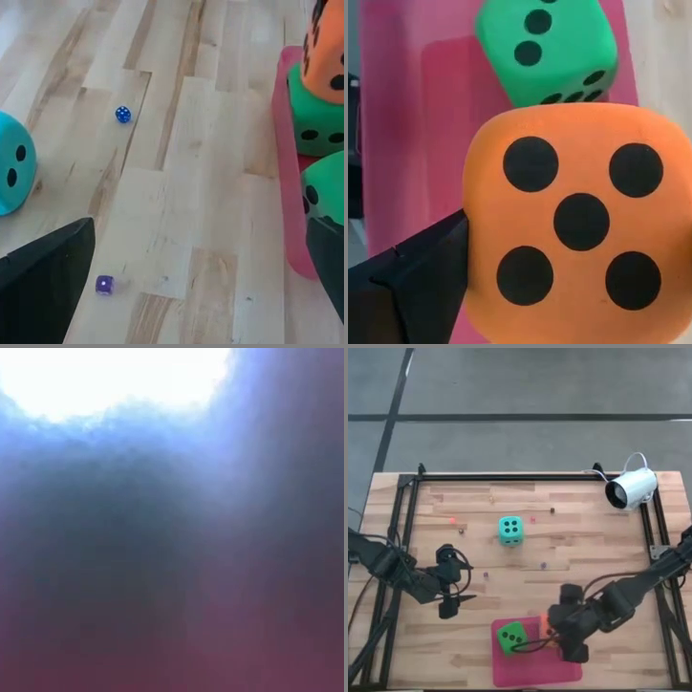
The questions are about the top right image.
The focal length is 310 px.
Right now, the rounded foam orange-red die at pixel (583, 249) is 0.018 metres from the gripper tips.
